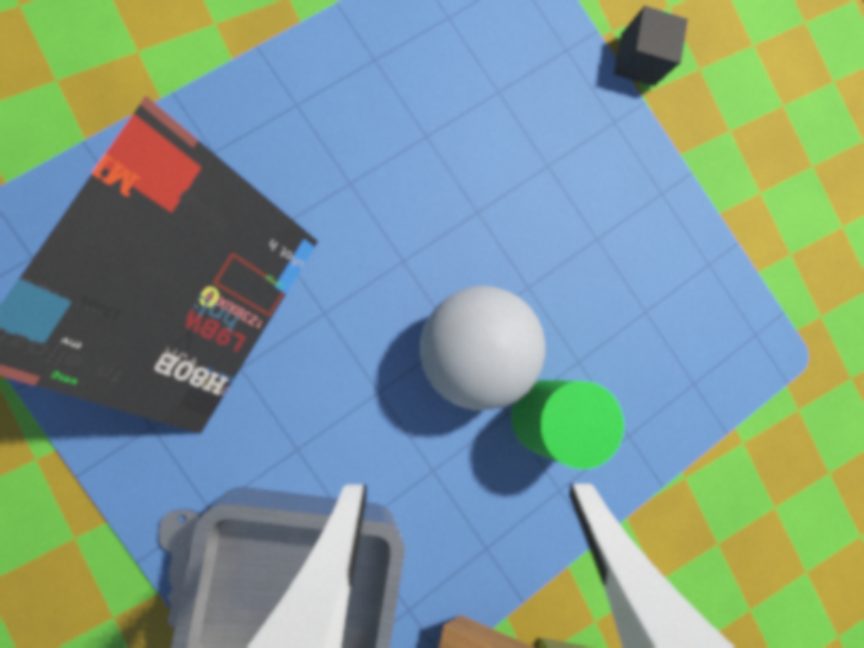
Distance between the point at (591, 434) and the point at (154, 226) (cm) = 19.8 centimeters
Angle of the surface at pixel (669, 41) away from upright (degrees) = 90 degrees
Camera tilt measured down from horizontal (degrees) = 80 degrees
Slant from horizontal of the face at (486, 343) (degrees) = 10 degrees
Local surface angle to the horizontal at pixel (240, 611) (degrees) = 0 degrees
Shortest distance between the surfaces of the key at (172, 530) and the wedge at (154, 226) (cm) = 3.4 centimeters
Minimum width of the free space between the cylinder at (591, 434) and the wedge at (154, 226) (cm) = 12.5 centimeters
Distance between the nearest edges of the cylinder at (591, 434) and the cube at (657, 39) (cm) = 17.2 centimeters
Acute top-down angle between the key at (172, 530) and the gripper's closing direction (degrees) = 87 degrees
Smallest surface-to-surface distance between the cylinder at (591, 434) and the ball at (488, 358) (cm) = 0.6 centimeters
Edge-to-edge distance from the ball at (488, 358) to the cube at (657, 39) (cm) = 14.5 centimeters
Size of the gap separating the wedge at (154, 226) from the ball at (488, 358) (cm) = 6.8 centimeters
